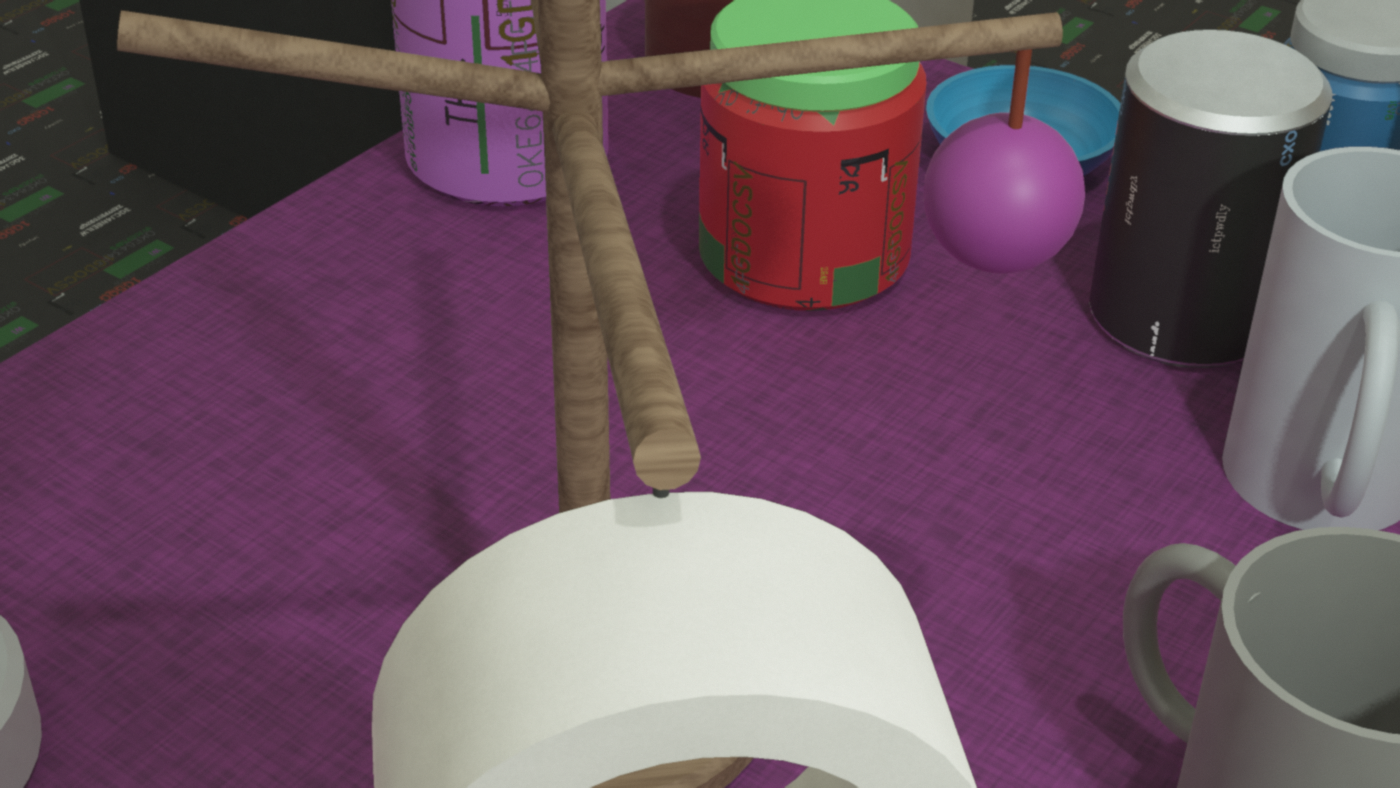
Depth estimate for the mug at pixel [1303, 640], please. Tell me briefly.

I'd say 22.2 inches.

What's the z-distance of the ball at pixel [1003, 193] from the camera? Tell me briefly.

It's 20.1 inches away.

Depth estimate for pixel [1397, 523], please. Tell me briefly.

The camera is 27.3 inches from pixel [1397, 523].

